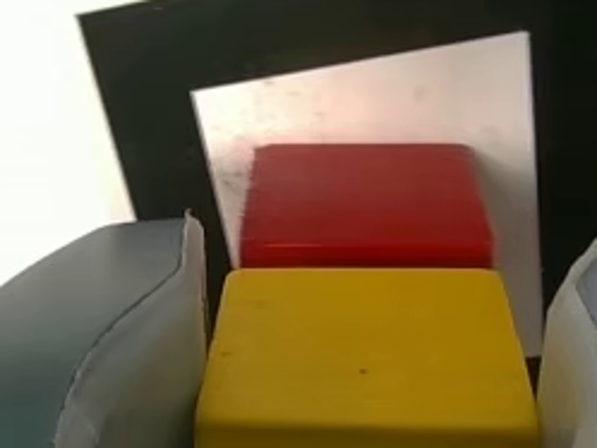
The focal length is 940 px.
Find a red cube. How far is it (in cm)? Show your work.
Location: (363, 207)
Endpoints: (245, 206), (485, 206)
Size in pixels = 485 - 245 = 240 px
True size ~ 3.9 cm
Depth = focal length * true size / size in pixels = 940 * 3.9 / 240 = 15.3 cm
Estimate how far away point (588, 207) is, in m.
0.18
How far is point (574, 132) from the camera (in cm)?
17.3
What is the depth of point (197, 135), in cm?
18.3
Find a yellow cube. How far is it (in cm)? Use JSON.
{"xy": [363, 430], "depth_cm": 10.7}
